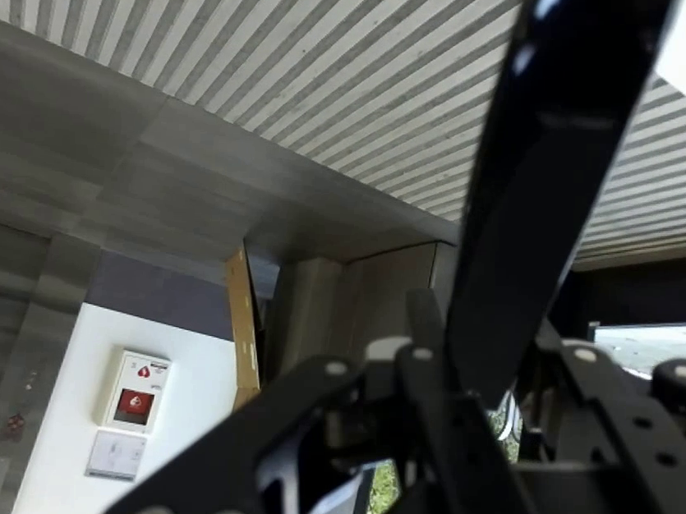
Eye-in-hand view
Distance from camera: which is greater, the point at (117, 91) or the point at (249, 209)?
point at (249, 209)
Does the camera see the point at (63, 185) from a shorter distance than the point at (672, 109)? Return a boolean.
False
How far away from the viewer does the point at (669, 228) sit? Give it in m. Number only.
2.29
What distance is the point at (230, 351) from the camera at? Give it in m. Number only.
4.86
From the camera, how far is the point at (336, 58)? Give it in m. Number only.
1.74
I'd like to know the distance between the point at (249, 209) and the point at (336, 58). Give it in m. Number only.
1.49
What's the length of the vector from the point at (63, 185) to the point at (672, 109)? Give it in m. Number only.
2.99
